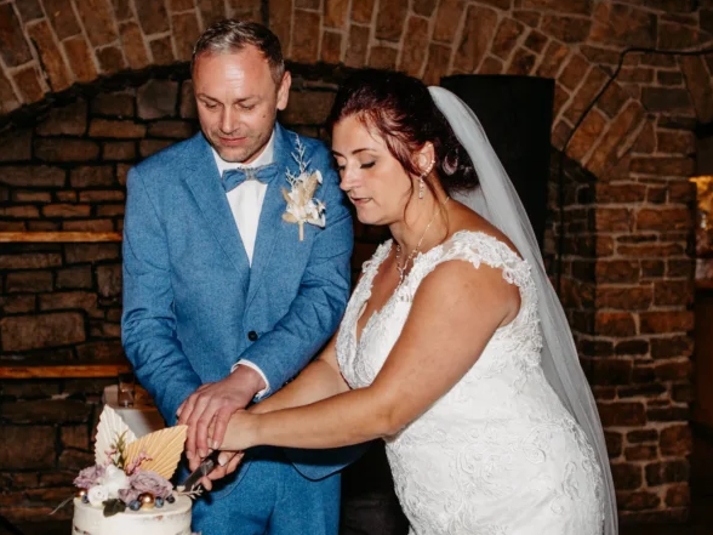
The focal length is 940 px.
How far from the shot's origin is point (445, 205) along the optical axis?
2.13m

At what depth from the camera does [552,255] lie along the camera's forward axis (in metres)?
5.79

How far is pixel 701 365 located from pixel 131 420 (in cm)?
510

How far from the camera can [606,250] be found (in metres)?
5.35

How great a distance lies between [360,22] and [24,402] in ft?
9.37

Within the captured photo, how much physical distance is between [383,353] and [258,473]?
0.44 meters

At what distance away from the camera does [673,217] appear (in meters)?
5.44

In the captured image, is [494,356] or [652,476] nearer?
[494,356]

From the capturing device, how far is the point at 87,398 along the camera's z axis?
5.42 metres

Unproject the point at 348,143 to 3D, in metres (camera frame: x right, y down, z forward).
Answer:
(-0.02, -0.26, 1.97)

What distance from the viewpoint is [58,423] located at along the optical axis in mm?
5388

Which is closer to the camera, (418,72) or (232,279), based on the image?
(232,279)

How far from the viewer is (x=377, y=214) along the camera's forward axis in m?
2.05

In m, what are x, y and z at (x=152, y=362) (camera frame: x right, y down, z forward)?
(-0.47, 0.22, 2.15)

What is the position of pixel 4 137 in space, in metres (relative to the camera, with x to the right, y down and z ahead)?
(-2.01, -0.74, 5.30)

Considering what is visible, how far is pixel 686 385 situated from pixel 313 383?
3.89 metres

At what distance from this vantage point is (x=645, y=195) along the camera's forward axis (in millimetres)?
5396

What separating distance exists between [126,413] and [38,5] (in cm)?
205

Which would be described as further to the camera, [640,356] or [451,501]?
[640,356]

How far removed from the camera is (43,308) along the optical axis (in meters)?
5.40

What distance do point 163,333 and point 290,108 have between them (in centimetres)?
356
